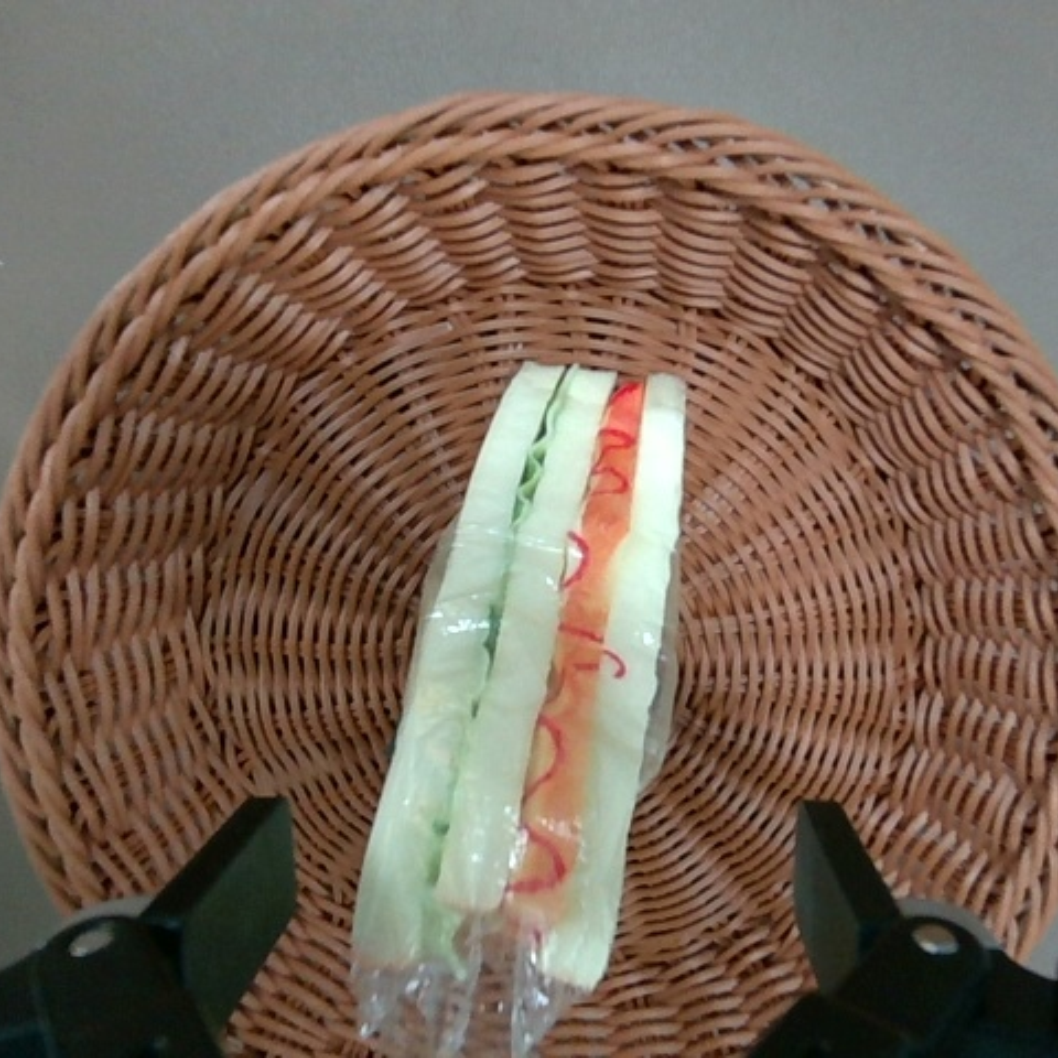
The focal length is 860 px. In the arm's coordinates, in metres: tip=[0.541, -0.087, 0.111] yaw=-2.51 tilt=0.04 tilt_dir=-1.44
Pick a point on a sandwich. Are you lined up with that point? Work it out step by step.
Sandwich: at (541, 706)
Going straight down, the gripper lands at: (551, 814)
Error right in the picture ≈ -0.002 m
Error up in the picture ≈ 0.019 m
Picture right, in the arm's axes = (cos(yaw), sin(yaw)) = (cos(-2.51), sin(-2.51)) = (-0.807, -0.590)
Picture up, in the arm's axes = (-sin(yaw), cos(yaw)) = (0.590, -0.807)
Move = error right × picture right + error up × picture up = -0.002 × (-0.807, -0.590) + 0.019 × (0.590, -0.807) = (0.013, -0.014) m
Goal = tip + move = (0.541, -0.087) + (0.013, -0.014) = (0.554, -0.101) m
Length of the move = √(0.013² + (-0.014)²) = 0.019 m
Lined up (within 0.02 m)? 0.019 < 0.02, so yes
